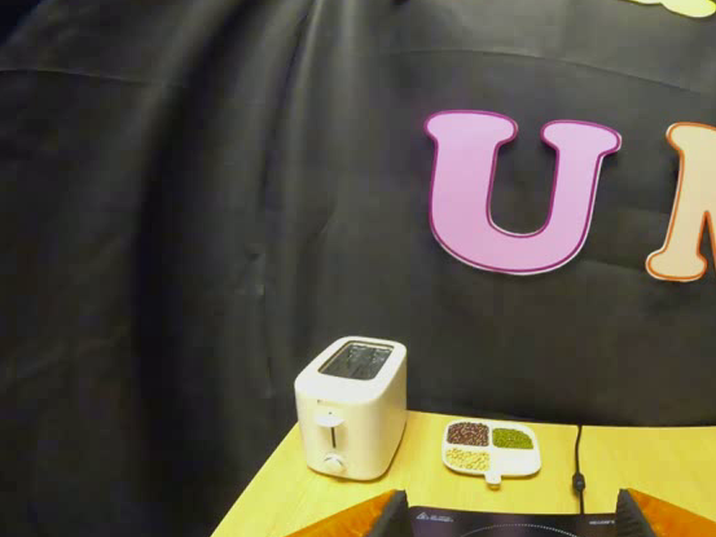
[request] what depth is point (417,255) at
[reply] about 67.0 cm
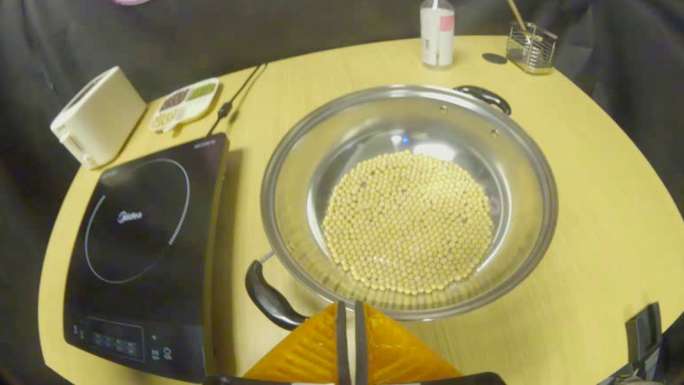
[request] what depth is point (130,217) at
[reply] about 29.5 cm
